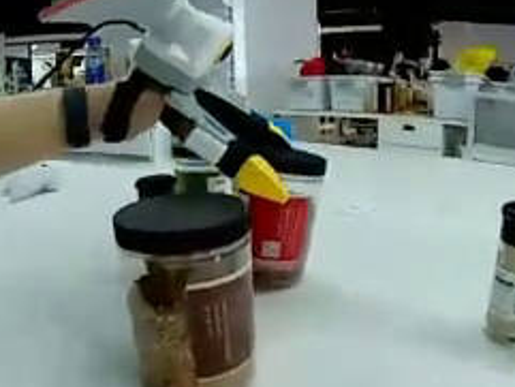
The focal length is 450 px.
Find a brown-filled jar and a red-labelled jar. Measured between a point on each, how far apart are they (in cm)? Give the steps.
Brown-filled jar: pixel (189, 240), depth ≈ 23.9 cm
Red-labelled jar: pixel (278, 227), depth ≈ 39.8 cm
Gap in the image plane ≈ 5.4 cm
Depth gap = 39.8 − 23.9 = 15.9 cm
Straight-line distance = √(gap in the image plane² + depth gap²) = √(5.4² + 15.9²) = 16.8 cm
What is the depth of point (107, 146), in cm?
127.4
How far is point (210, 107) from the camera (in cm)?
43.4
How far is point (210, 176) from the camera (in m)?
0.535
